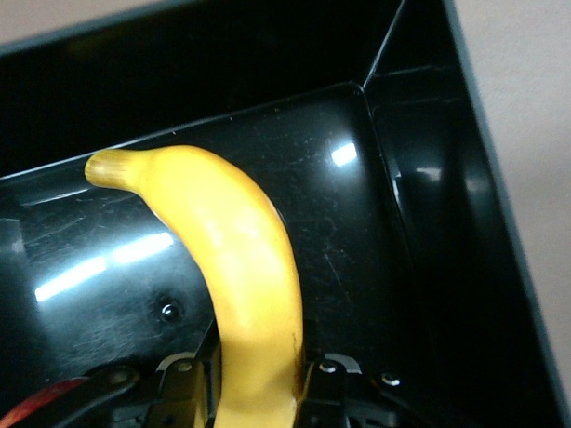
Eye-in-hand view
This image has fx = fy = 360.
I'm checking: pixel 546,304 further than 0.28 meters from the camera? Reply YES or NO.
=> NO
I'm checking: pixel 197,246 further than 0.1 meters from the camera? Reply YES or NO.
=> YES
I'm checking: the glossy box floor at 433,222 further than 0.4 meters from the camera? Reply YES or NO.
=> NO
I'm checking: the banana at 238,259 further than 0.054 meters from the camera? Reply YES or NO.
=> YES
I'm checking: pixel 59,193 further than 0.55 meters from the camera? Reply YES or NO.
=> NO
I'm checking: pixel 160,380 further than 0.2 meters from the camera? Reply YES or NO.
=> NO
